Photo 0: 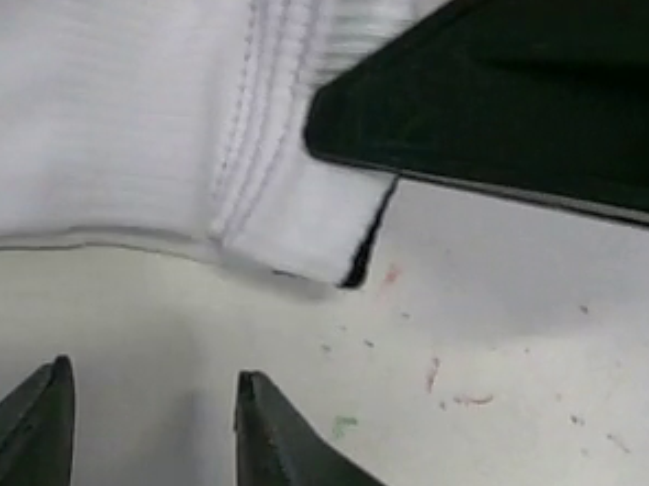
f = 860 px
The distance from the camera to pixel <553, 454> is 24.6 centimetres.
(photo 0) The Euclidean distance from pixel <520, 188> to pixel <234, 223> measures 5.7 centimetres.
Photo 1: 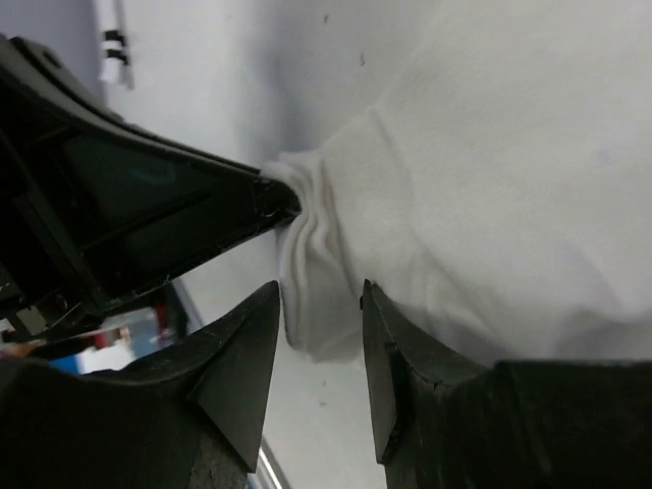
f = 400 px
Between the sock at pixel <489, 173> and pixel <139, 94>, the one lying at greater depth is pixel <139, 94>.
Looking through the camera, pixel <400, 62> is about 12.3 centimetres away.
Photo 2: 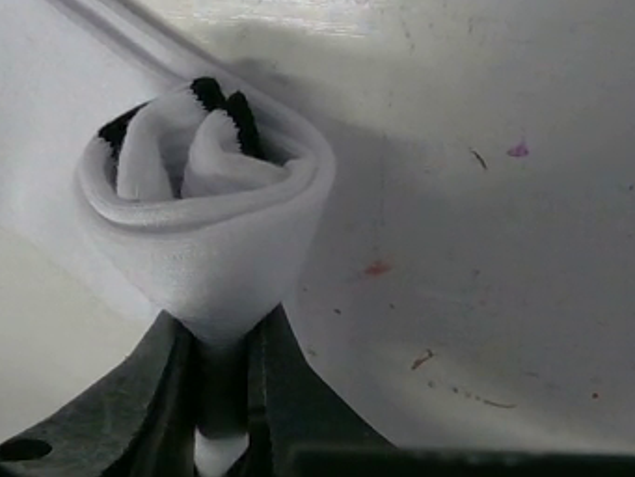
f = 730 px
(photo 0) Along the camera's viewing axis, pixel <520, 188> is 15.4 centimetres out.
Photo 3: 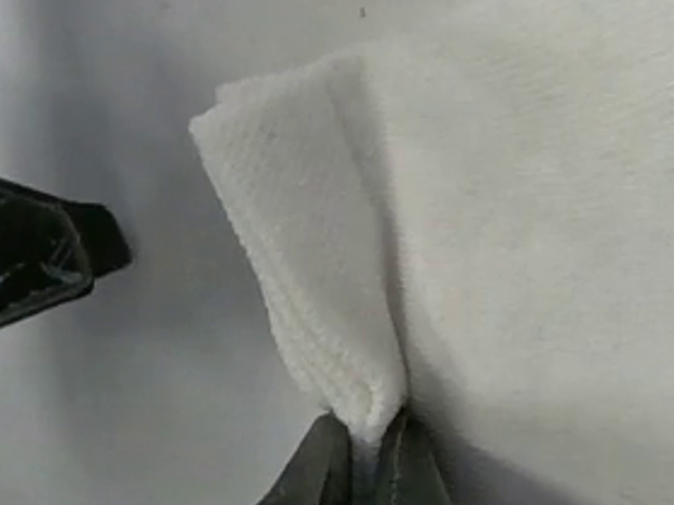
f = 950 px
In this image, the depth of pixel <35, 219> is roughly 14.9 centimetres.
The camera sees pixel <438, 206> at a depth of 14.4 centimetres.
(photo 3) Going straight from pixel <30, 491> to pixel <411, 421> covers 15.6 centimetres.
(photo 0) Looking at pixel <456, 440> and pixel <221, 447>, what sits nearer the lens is pixel <221, 447>.
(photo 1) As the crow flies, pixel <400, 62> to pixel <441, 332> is 8.6 centimetres.
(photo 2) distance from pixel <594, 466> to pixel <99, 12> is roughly 12.1 centimetres
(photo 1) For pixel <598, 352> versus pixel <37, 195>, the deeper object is pixel <37, 195>.
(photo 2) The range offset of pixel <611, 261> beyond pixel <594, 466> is 9.4 centimetres.
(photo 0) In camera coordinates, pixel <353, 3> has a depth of 18.1 centimetres.
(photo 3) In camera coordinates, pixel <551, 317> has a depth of 12.9 centimetres.
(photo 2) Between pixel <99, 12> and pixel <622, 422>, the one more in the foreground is pixel <99, 12>.
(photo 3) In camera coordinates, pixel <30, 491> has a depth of 26.5 centimetres.
